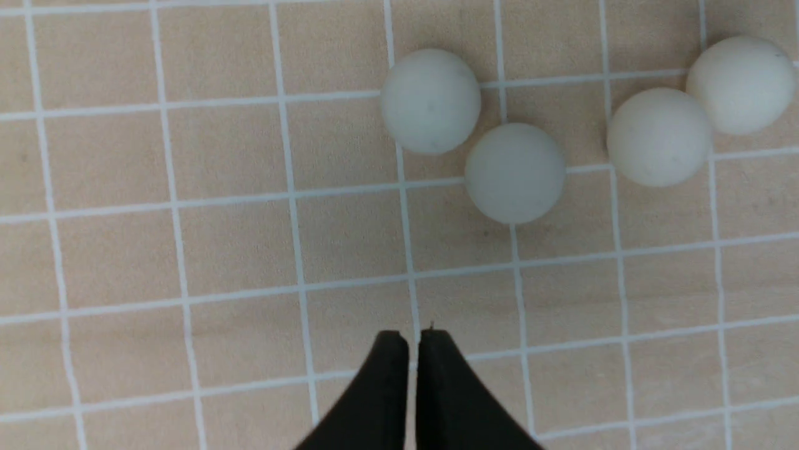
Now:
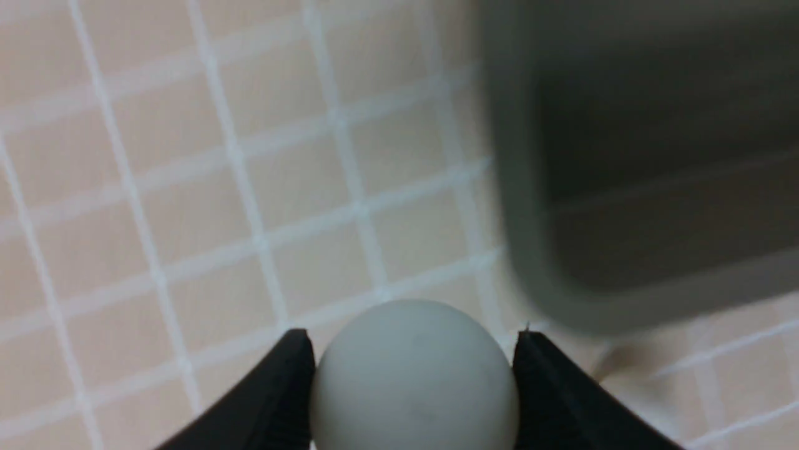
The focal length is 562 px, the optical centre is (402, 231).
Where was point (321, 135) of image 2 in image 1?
out of view
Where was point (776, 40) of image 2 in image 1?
out of view
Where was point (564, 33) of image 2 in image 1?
out of view
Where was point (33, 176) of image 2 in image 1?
out of view
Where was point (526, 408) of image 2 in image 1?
on the gripper
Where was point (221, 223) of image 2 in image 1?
out of view
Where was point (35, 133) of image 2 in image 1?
out of view
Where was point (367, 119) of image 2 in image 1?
out of view
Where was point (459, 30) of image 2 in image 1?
out of view
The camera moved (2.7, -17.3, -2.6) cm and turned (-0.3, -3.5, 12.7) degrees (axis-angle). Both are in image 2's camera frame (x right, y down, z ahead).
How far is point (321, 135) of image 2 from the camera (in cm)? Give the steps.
In image 1: out of view, so can't triangulate
Depth by eye ~ 25.2 cm
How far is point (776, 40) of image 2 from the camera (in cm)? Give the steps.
In image 1: out of view, so can't triangulate
Depth by eye ~ 26.2 cm
